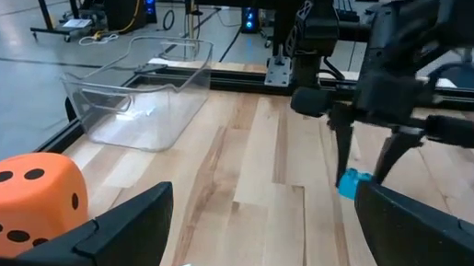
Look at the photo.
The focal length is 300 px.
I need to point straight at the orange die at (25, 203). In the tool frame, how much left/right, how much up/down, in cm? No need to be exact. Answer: left by 20 cm, then down by 8 cm
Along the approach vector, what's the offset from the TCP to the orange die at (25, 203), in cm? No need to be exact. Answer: 13 cm
